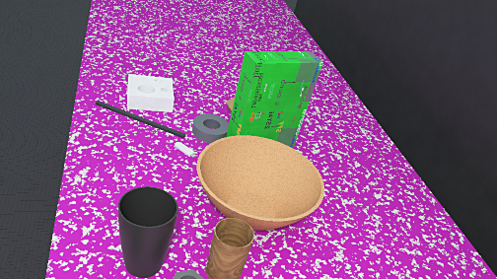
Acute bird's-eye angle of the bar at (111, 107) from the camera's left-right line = 19 deg
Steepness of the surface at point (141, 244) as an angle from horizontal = 86 deg
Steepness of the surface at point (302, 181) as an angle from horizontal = 57 deg
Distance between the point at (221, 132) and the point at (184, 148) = 77 millimeters
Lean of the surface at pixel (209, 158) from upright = 27 deg
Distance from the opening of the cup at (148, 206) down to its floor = 96 millimeters
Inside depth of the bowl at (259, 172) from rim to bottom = 71 millimeters
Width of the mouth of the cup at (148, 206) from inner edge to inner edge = 62 millimeters
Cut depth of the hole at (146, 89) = 15 millimeters
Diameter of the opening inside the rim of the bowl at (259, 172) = 174 millimeters
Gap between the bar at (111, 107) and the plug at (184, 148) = 20 millimeters
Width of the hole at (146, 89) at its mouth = 32 millimeters
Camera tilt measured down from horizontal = 34 deg
